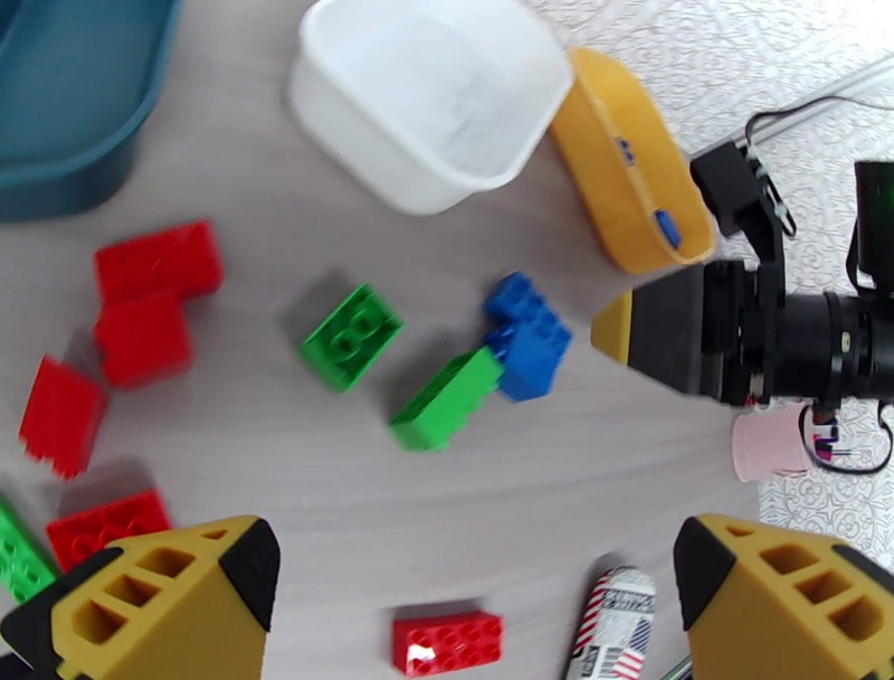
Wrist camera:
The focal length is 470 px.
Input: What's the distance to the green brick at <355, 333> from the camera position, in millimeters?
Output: about 236 millimeters
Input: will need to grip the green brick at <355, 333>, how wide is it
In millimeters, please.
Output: about 33 millimeters
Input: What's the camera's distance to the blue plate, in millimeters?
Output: about 179 millimeters
